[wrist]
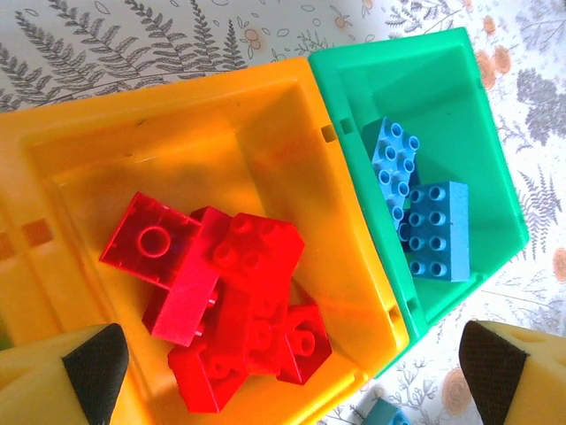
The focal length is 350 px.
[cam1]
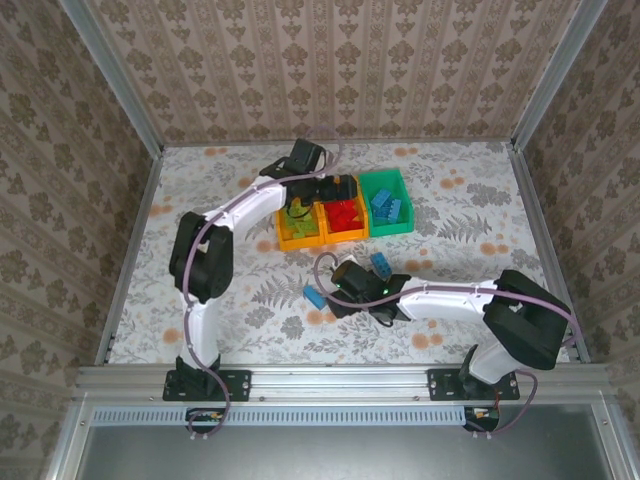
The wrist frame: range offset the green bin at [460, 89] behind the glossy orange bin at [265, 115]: 3.8cm
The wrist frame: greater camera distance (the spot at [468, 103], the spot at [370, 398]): The spot at [370, 398]
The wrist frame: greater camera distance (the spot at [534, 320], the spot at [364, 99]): The spot at [534, 320]
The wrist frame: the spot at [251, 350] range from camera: 16.2cm
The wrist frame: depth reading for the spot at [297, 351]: 19.0cm
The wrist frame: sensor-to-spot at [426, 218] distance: 22.7cm
